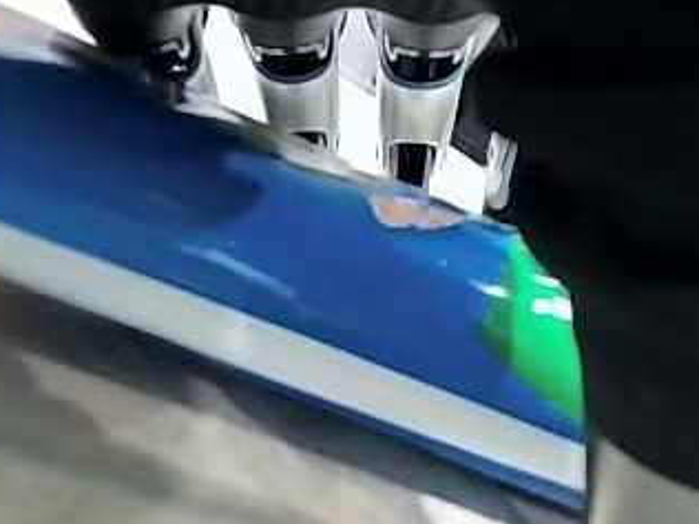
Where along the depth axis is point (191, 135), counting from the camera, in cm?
12.4 cm.
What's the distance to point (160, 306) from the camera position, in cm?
11.8 cm.
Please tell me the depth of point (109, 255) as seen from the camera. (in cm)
11.5 cm.
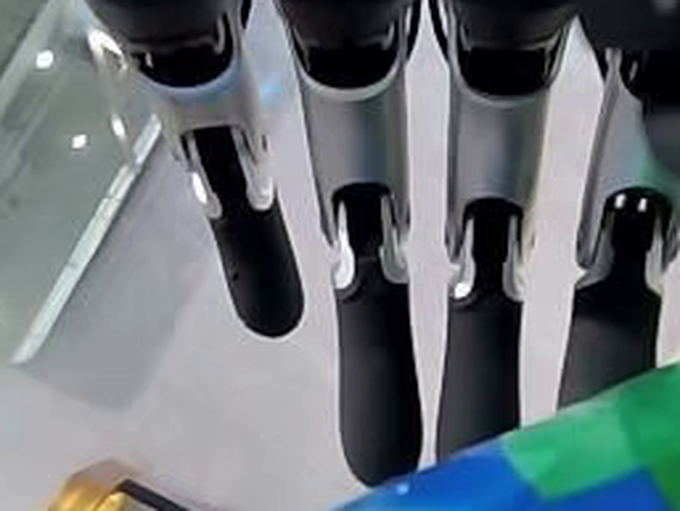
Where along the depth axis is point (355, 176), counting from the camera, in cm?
15.9 cm.
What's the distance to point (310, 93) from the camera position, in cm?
15.4 cm.
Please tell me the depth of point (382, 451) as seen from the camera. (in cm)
15.1 cm.
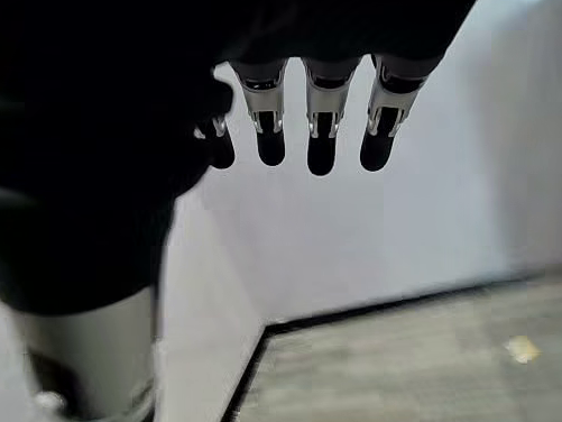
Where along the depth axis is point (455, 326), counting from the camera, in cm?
100.3 cm.
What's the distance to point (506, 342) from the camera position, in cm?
86.5 cm.
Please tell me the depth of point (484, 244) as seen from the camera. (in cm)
102.8 cm.
